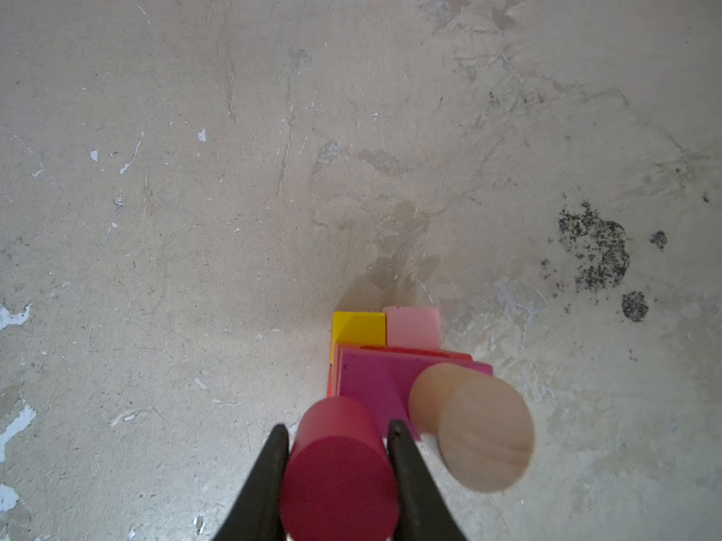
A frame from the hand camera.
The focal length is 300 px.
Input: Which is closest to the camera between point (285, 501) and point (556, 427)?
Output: Point (285, 501).
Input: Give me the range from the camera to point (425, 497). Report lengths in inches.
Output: 2.6 inches.
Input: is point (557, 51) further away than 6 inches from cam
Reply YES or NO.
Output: YES.
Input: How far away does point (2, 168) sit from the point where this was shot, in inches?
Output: 7.0 inches.
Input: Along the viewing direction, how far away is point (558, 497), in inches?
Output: 7.8 inches.
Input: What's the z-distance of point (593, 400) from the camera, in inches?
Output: 8.2 inches.
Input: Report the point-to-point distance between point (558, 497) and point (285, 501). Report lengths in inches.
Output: 7.9 inches.
